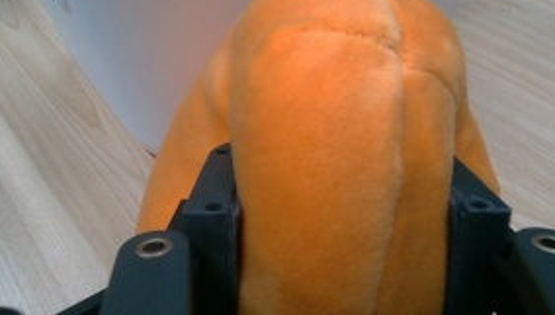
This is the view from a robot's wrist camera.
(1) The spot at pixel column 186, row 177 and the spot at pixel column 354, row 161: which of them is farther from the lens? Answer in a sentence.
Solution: Comparing the spot at pixel column 354, row 161 and the spot at pixel column 186, row 177, the more distant object is the spot at pixel column 186, row 177.
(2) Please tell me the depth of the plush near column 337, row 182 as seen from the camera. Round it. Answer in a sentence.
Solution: From the lens, the plush near column 337, row 182 is about 3 in away.
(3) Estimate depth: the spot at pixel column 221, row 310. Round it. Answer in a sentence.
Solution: Relative to the camera, the spot at pixel column 221, row 310 sits at a depth of 3 in.
